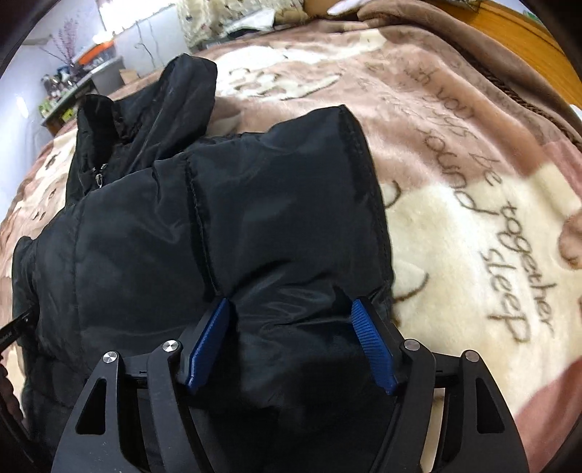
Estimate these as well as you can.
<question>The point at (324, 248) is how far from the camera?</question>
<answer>Around 11.3 cm.</answer>
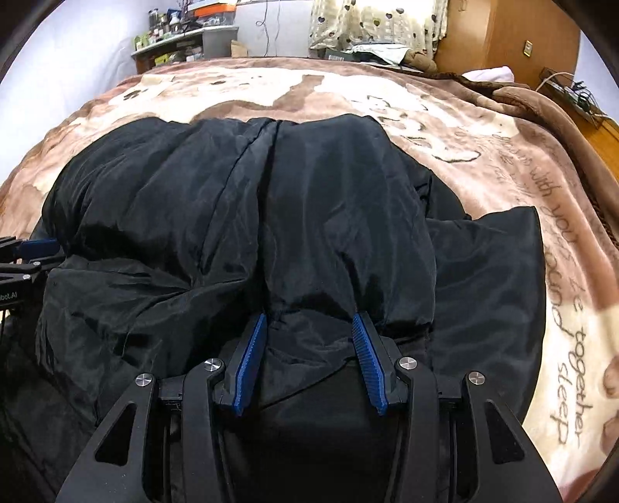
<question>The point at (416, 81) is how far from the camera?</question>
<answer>Around 62.5 cm.</answer>
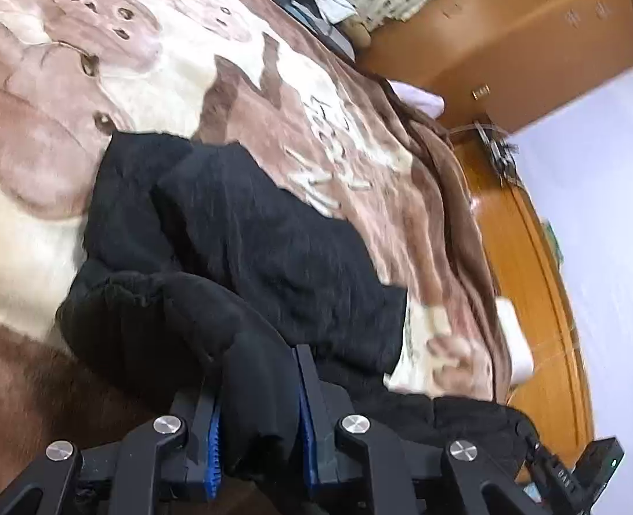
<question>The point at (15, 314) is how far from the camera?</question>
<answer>Around 22.1 cm.</answer>
